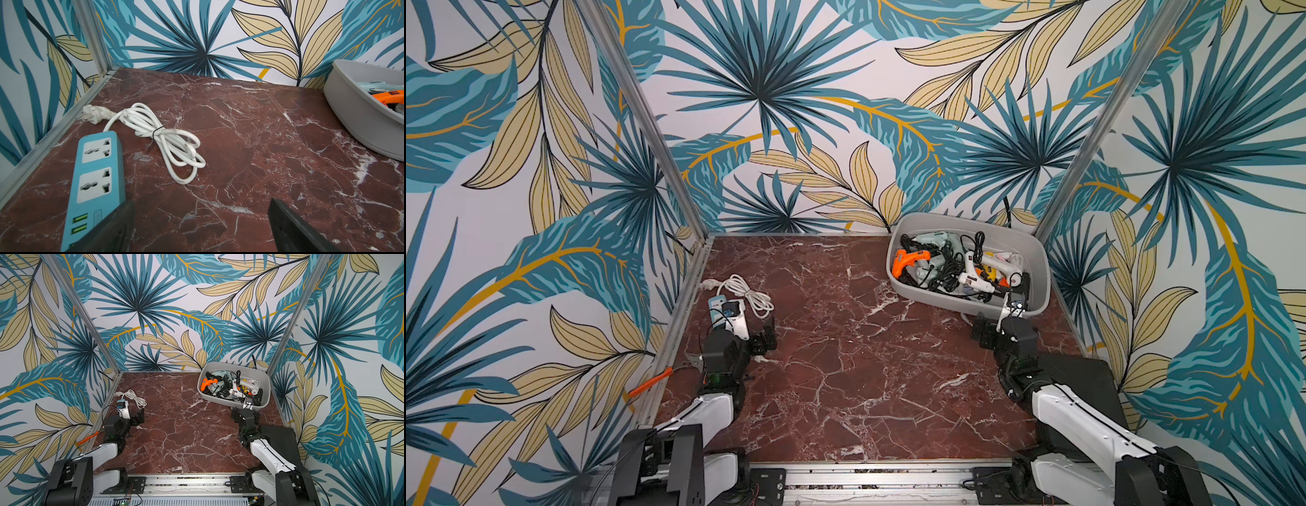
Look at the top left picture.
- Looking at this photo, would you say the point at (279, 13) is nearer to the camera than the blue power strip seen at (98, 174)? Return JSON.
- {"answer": false}
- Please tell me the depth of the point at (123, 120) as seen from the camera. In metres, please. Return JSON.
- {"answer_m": 0.242}
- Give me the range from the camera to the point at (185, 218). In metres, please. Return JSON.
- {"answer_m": 0.183}
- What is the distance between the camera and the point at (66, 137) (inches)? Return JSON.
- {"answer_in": 9.5}
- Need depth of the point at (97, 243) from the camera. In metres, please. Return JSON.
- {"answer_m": 0.062}
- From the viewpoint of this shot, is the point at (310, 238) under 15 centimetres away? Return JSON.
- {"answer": true}
